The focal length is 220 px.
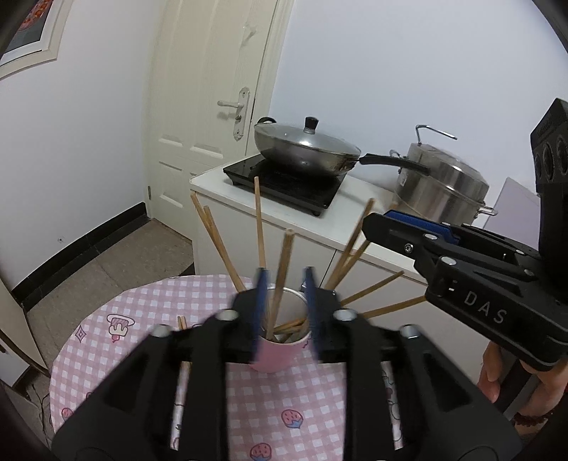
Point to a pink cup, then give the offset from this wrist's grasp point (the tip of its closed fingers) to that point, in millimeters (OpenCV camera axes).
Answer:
(274,357), offset (-13, 123, 82)

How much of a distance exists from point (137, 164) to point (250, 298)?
5.542 ft

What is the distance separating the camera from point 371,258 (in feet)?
1.39

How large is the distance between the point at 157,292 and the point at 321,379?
0.30 metres

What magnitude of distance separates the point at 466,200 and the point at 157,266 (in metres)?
1.50

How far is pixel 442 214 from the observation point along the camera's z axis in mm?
449

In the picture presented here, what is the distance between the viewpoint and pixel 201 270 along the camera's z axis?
0.67m

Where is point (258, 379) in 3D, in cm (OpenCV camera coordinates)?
(-3.8, 21.8, 23.7)

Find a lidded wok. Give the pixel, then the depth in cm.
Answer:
[301, 148], 49.1 cm

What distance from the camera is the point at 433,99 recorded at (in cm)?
58.7

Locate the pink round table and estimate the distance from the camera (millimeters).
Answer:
(118,336), 221 millimeters

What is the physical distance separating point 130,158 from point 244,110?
3.234 feet

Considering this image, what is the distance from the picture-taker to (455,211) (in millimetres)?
428

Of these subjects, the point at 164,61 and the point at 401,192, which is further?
the point at 164,61

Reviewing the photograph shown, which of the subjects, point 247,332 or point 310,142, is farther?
point 310,142

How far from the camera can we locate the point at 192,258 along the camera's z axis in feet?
4.32

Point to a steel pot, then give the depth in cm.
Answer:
[443, 184], 42.6 cm

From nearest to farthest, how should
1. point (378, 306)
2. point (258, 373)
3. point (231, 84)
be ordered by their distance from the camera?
point (258, 373)
point (378, 306)
point (231, 84)

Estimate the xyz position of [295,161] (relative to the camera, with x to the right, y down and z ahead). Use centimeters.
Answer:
(2.3, -13.9, 52.7)

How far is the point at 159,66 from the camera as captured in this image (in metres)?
0.94

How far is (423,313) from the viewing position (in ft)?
1.38
